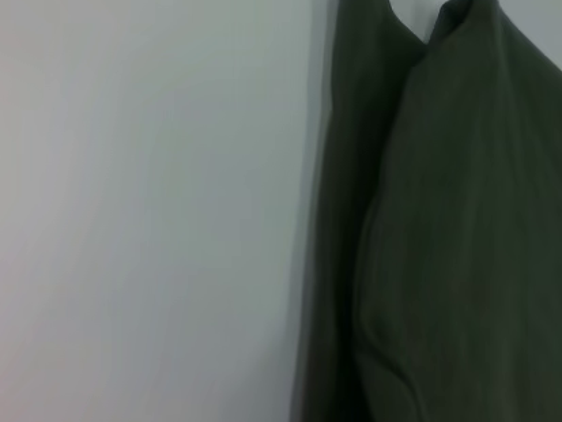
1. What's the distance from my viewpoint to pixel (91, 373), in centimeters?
18.0 cm.
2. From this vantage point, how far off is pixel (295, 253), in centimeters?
Approximately 23.5 cm.
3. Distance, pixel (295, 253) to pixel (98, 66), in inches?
I'd say 2.9 in.
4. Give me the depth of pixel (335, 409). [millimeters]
Looks like 221 mm.
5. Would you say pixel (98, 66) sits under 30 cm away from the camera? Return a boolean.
True
